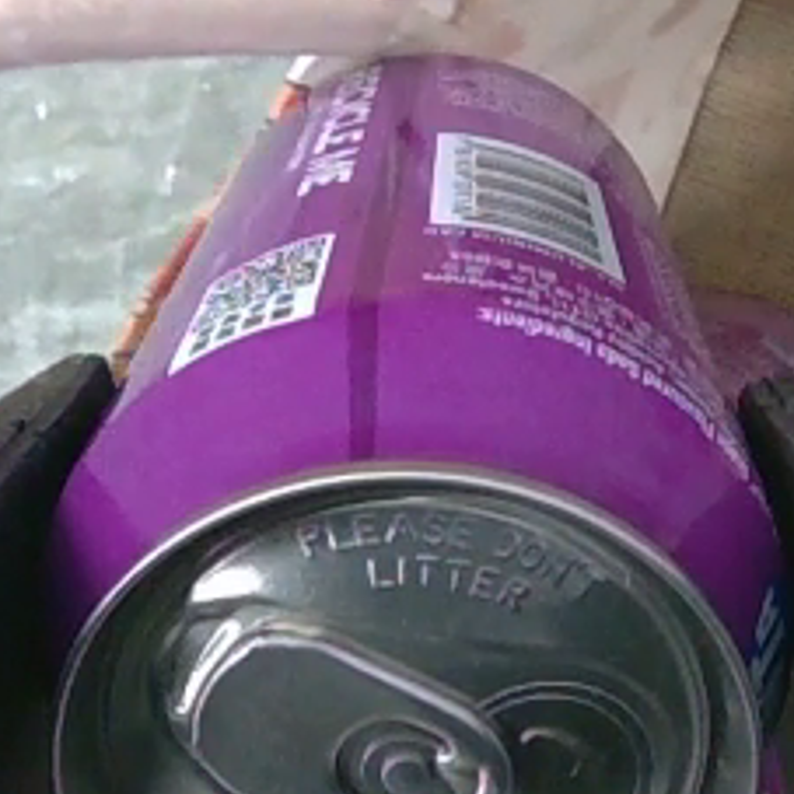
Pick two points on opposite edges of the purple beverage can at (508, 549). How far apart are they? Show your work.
Physical size ≈ 5.8 cm
Edge pixels: (54, 549), (778, 549)
Size in pixels = 778 − 54 = 724 px
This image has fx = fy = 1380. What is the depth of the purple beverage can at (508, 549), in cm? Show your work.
Distance from the camera = focal length × physical size ÷ size in pixels = 1380 × 5.8 ÷ 724 = 11.1 cm
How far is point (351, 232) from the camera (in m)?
0.130
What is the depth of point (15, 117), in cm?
39.9
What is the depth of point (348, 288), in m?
0.119
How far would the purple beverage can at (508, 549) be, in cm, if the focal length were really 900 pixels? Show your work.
Distance from the camera = focal length × physical size ÷ size in pixels = 900 × 5.8 ÷ 724 = 7.2 cm
